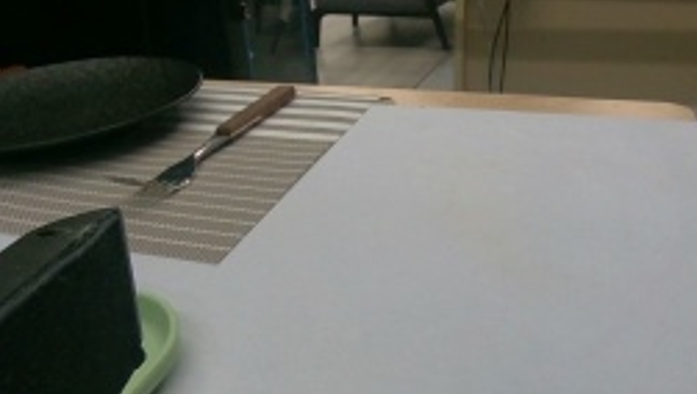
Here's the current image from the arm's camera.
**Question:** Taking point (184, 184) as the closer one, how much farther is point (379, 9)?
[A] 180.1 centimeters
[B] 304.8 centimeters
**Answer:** B

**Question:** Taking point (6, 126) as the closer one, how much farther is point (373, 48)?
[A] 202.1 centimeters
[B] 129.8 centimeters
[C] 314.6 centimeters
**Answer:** C

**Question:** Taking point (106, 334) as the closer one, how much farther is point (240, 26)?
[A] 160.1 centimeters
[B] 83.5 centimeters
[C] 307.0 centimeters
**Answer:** A

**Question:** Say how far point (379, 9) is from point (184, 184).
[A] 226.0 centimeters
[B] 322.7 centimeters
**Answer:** B

